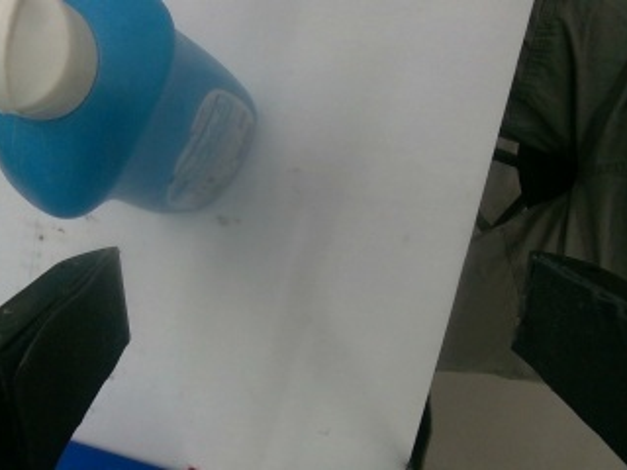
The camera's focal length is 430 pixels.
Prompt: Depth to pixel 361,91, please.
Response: 28.1 cm

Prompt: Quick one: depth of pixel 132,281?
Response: 29.5 cm

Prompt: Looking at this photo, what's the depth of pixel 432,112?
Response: 28.1 cm

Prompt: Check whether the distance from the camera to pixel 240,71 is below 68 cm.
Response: yes

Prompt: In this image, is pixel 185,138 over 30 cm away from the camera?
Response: no

